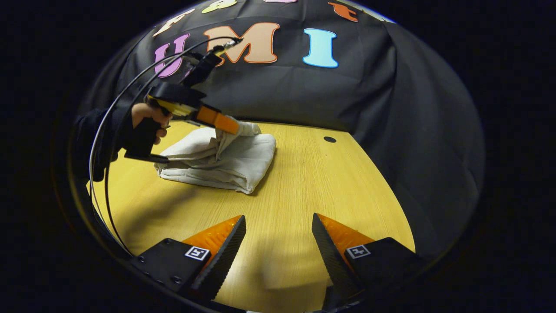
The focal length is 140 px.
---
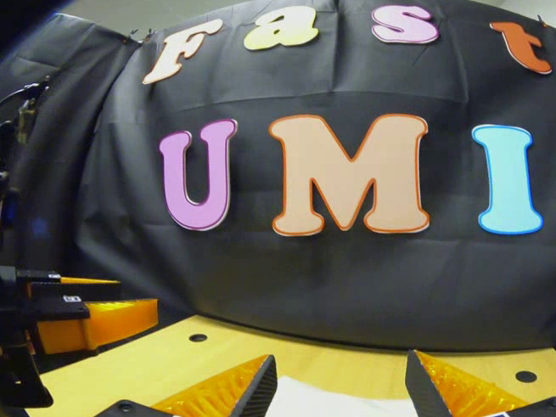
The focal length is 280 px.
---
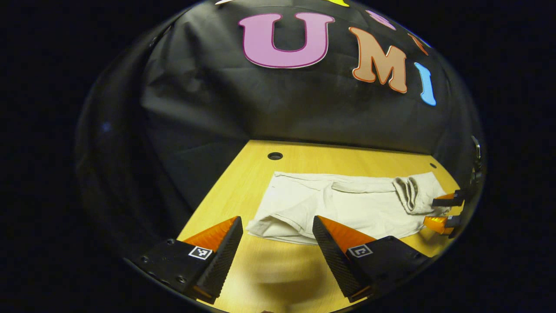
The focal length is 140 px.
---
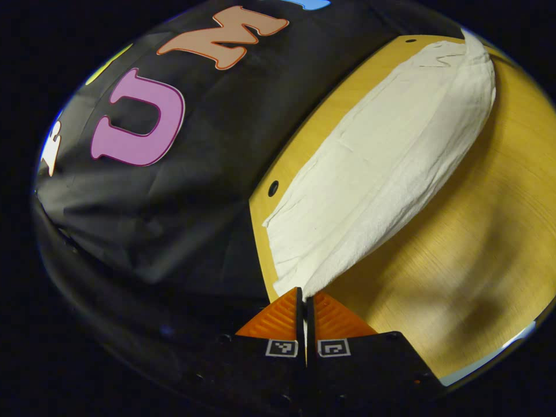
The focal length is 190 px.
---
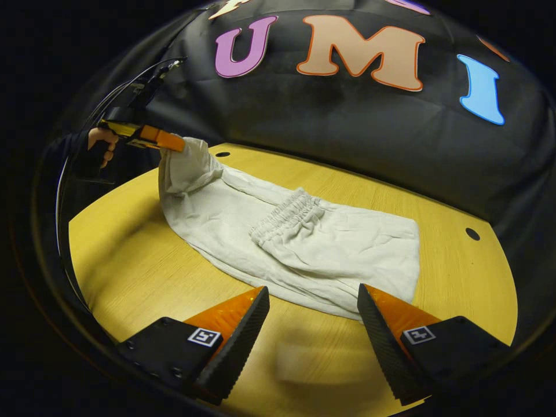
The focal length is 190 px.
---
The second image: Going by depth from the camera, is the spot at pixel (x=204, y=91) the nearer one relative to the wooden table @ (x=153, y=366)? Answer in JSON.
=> {"estimate": false}
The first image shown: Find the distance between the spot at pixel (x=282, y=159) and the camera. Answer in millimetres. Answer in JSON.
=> {"estimate_mm": 400}
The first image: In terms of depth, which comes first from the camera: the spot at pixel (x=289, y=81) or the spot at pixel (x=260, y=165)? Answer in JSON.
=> {"estimate": "spot at pixel (x=260, y=165)"}
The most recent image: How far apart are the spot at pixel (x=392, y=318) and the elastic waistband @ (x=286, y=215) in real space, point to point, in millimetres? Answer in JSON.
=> {"estimate_mm": 226}
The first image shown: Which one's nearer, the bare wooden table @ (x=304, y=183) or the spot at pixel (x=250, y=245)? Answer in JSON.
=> {"estimate": "spot at pixel (x=250, y=245)"}
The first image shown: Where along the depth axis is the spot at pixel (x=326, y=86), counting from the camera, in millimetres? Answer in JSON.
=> {"estimate_mm": 503}
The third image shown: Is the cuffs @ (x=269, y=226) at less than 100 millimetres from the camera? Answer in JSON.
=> {"estimate": false}
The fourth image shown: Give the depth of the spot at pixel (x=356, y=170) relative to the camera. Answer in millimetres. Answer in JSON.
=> {"estimate_mm": 276}
